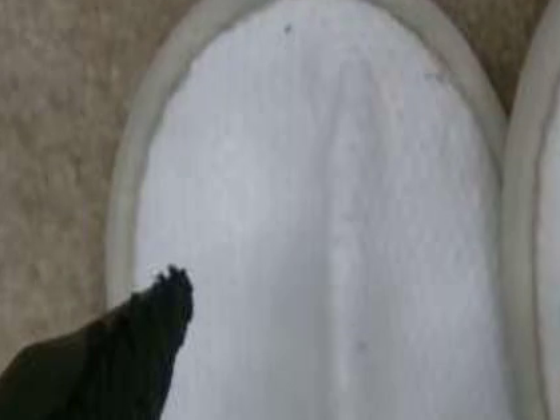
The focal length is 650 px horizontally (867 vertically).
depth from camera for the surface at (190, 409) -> Approximately 16.3 cm.
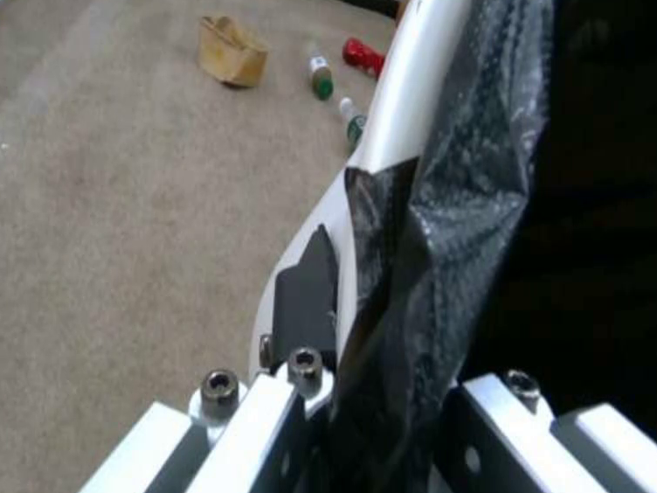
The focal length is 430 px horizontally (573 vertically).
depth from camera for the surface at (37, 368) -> Approximately 43.2 cm.
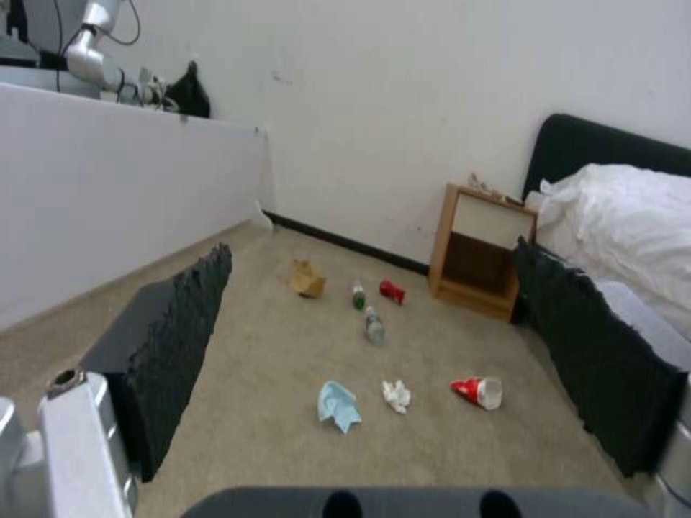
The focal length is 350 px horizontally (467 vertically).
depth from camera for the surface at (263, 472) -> Approximately 66.8 cm.
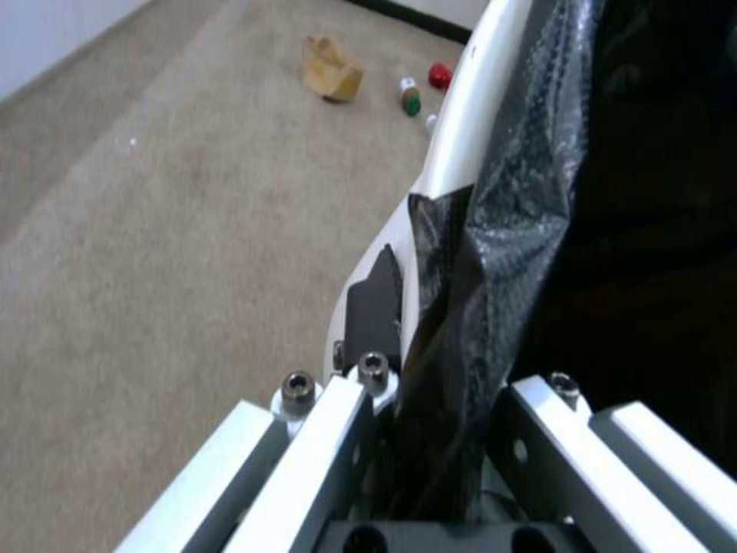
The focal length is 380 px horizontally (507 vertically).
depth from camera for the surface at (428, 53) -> Approximately 136.7 cm.
